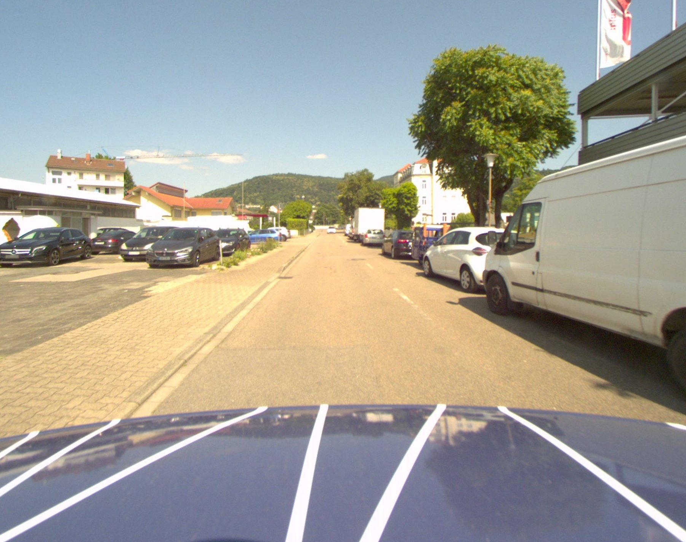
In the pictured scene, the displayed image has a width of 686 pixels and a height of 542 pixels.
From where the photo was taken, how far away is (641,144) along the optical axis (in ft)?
47.1

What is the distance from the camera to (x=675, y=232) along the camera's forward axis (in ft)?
10.5

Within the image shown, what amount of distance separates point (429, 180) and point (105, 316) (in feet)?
255

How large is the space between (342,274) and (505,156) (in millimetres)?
10752

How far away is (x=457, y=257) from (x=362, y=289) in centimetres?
255

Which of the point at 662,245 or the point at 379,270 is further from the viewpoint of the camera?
the point at 379,270

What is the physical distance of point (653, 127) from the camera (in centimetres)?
1377

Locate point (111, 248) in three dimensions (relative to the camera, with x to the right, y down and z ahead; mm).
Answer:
(-12542, -1212, 17996)

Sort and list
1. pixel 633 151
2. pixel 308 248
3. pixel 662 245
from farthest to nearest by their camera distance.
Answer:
pixel 308 248 → pixel 633 151 → pixel 662 245

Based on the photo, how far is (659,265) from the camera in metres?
3.33

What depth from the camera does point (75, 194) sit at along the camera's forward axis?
25.4 metres

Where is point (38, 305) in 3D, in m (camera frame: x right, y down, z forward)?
(-6.51, 0.72, 7.15)

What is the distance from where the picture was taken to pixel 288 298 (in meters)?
8.44

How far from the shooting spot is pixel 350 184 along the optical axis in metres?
70.3

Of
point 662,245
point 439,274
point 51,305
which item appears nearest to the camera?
point 662,245

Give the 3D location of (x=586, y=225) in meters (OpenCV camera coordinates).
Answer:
(2.84, -0.56, 4.21)

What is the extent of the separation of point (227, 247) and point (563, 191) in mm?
15664

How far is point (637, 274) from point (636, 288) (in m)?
0.13

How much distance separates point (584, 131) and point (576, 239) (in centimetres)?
1829

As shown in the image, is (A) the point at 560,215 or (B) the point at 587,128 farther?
(B) the point at 587,128

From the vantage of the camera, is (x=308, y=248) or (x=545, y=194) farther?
(x=308, y=248)

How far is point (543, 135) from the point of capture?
713 inches

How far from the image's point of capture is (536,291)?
509cm
